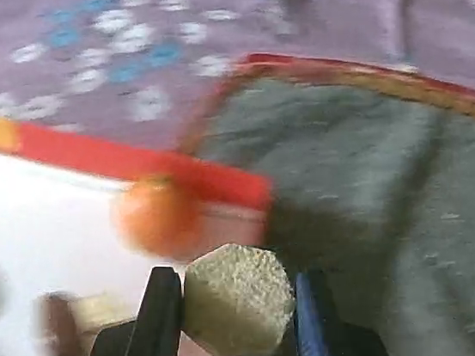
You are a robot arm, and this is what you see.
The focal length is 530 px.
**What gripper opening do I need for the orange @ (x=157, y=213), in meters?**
0.036 meters

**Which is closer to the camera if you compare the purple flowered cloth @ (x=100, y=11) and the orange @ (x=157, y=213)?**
the orange

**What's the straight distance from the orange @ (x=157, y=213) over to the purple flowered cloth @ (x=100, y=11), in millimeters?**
206 millimeters

